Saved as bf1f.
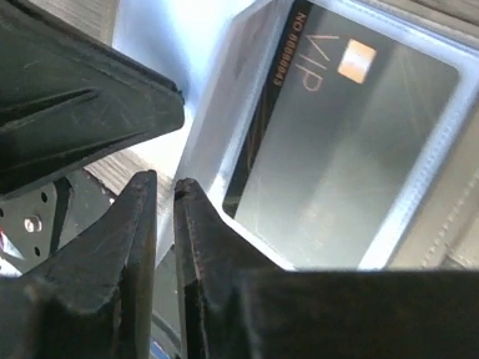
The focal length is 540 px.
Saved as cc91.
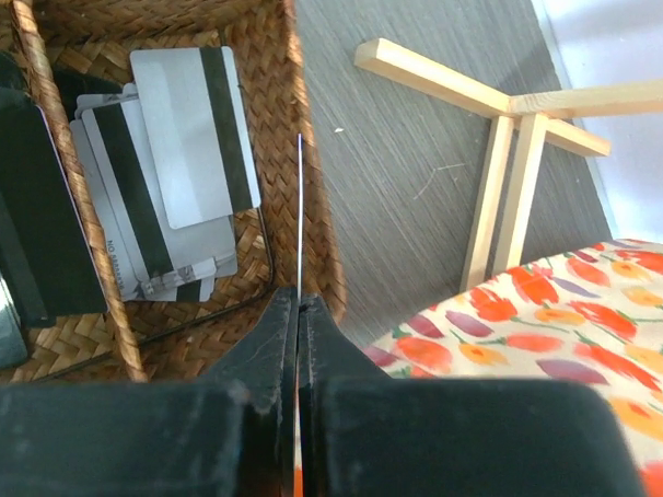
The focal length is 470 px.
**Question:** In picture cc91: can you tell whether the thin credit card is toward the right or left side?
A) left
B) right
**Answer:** A

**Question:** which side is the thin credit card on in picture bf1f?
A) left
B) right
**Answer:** B

